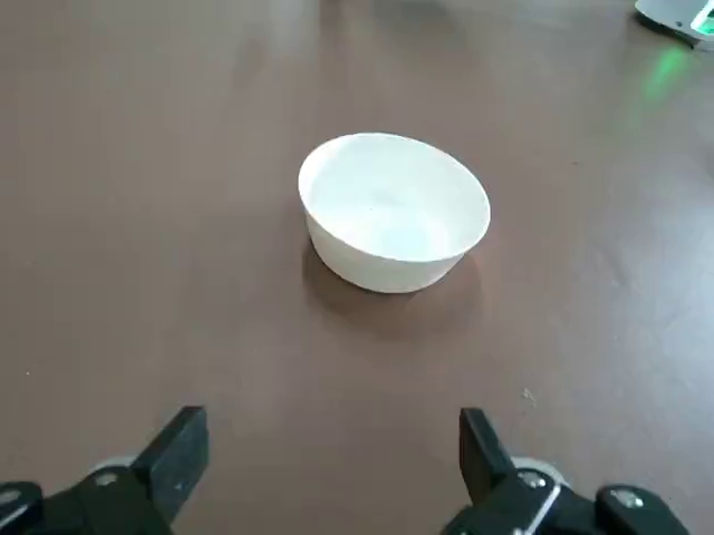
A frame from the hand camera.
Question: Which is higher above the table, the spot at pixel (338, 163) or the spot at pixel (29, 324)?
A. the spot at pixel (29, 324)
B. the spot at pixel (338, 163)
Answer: B

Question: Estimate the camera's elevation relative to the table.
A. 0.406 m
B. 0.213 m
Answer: B

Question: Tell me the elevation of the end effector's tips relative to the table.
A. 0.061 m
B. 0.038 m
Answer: A

